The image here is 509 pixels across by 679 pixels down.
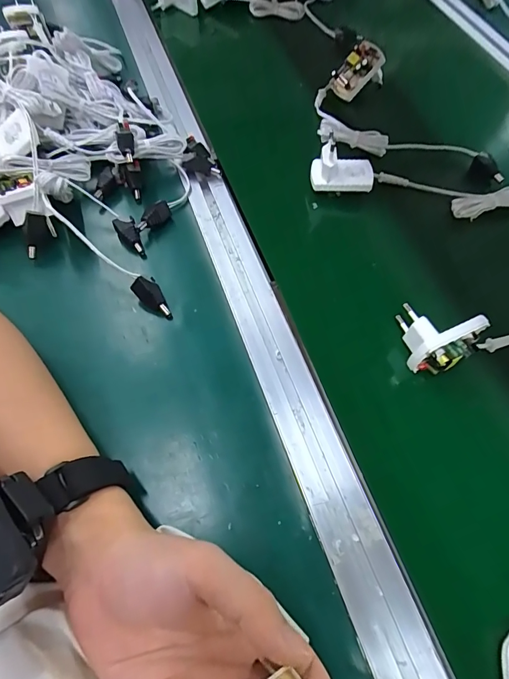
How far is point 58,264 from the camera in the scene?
1.228ft

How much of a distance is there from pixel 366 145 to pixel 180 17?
376 mm

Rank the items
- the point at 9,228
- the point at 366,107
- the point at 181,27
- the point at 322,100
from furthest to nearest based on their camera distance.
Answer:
the point at 181,27 → the point at 366,107 → the point at 322,100 → the point at 9,228

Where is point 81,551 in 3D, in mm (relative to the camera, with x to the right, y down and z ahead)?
(-91, 112, 214)

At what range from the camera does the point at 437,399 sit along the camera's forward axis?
1.805ft

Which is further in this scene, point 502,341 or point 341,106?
point 341,106

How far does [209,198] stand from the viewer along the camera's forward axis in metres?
0.41

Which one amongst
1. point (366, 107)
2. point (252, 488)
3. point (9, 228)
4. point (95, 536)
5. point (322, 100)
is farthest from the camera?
point (366, 107)

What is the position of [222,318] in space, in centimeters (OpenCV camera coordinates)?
(-2.7, -1.7, 34.1)

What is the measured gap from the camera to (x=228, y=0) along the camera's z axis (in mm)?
556

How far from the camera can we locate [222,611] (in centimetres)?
18.0

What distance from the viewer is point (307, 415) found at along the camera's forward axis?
1.016 feet

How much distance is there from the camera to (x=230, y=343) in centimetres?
32.9

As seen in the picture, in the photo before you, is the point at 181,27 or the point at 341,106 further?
the point at 181,27

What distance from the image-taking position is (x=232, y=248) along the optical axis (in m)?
0.38

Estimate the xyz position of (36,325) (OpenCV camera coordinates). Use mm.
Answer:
(-179, -12, 334)

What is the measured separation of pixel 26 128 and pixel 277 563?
0.41m

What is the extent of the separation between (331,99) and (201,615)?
53.7 cm

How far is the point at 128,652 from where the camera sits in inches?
7.91

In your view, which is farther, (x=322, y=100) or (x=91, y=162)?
(x=322, y=100)

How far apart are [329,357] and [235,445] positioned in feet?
1.08

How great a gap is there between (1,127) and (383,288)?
44.6 cm

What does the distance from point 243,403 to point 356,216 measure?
27.5 centimetres
